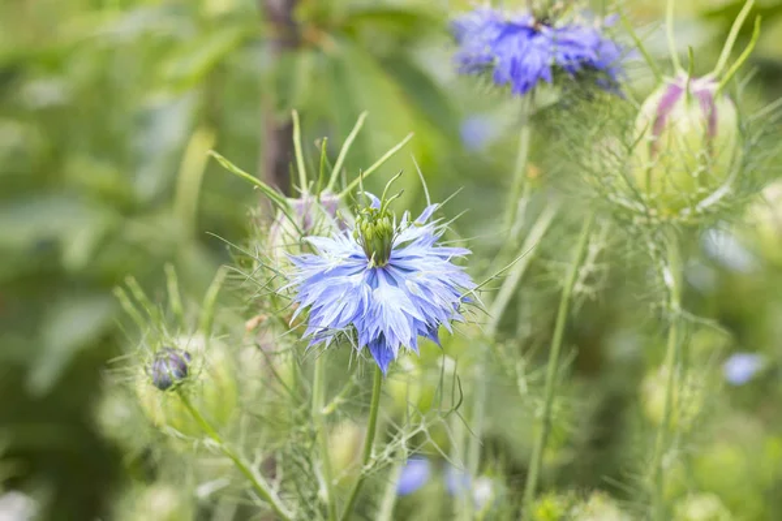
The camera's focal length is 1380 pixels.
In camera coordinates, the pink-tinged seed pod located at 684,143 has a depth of 29 centimetres.
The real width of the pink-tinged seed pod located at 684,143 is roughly 2 centimetres.
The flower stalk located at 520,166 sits 32 centimetres from the camera.
